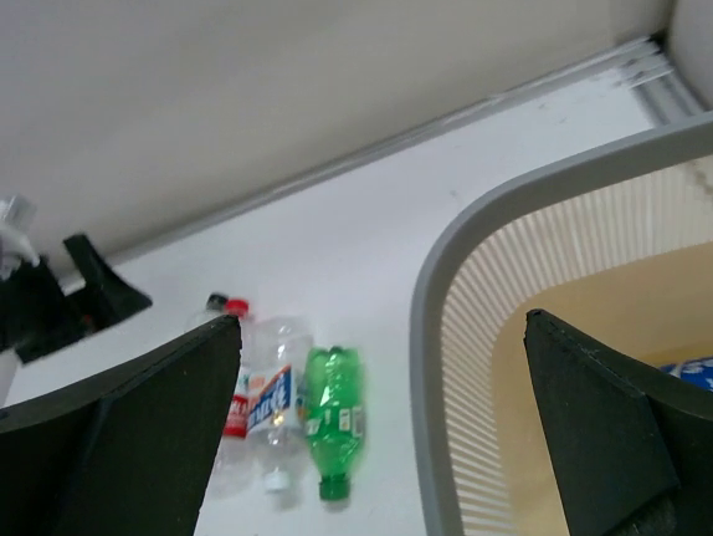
(1) Teleop check — nudging the hand 2 inches forward, would it still be short of the green bottle? Return a boolean.
Solution: True
(2) Should the hand be moved left or right to match up with the green bottle?
Solution: left
(3) Sideways adjustment for the white cap (inches)? Digits only. Use signs: + is right.
Solution: -5
(4) How far does the hand have to reach forward to get level with the bin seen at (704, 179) (inches)? Digits only.
Solution: 5
(5) How far forward until the jaws are level with the white cap (inches)? Digits only.
Solution: 3
(6) Which way, and how far, should the hand shift sideways to be centered on the bin (inches)? Digits only. Use signs: + is right.
Solution: 7
